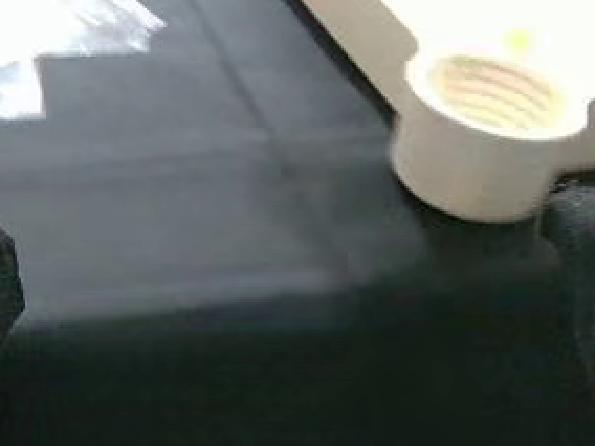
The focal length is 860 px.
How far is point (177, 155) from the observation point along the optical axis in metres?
0.286

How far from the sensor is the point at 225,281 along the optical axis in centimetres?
24.2

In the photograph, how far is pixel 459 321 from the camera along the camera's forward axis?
25.3cm

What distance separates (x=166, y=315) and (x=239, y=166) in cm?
7.6

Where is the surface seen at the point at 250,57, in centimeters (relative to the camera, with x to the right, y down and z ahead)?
(-2.0, -6.9, 34.9)

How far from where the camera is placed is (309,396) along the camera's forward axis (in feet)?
0.810

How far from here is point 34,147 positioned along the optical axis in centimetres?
27.7

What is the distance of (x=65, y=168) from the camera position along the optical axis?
271 mm

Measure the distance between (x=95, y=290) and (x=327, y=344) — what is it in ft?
0.216

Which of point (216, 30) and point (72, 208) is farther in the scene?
point (216, 30)

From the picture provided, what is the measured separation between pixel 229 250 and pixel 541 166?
0.323 ft

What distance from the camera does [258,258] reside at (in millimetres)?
253

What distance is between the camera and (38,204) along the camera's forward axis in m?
0.255

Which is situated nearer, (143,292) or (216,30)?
(143,292)

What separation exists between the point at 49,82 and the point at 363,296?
0.487 feet

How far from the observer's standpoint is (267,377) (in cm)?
23.8

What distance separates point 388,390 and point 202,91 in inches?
5.33

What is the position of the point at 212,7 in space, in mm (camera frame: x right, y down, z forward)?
(-40, -99, 381)

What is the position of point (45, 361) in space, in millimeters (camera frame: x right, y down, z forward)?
(-65, 35, 213)

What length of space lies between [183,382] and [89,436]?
2.9 centimetres
